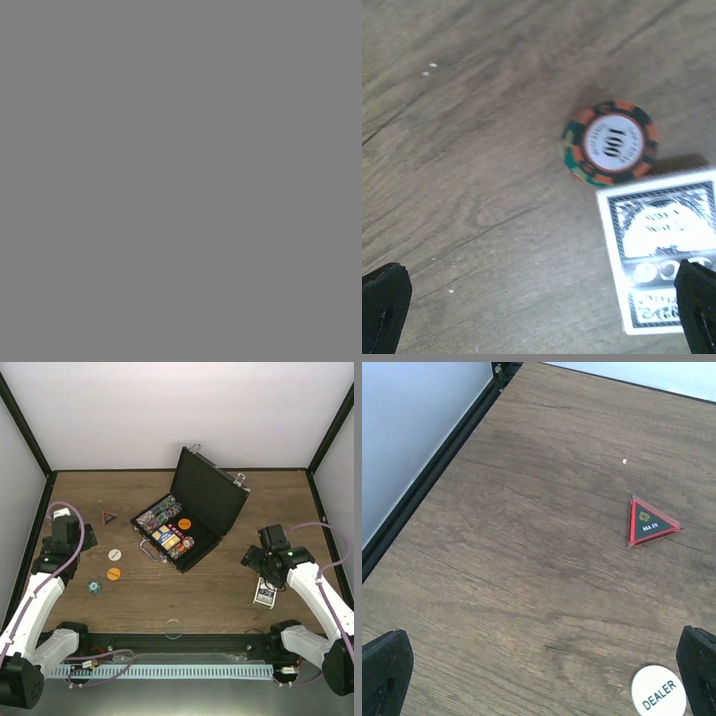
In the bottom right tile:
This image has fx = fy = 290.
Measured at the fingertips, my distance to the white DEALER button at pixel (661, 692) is 214 mm.
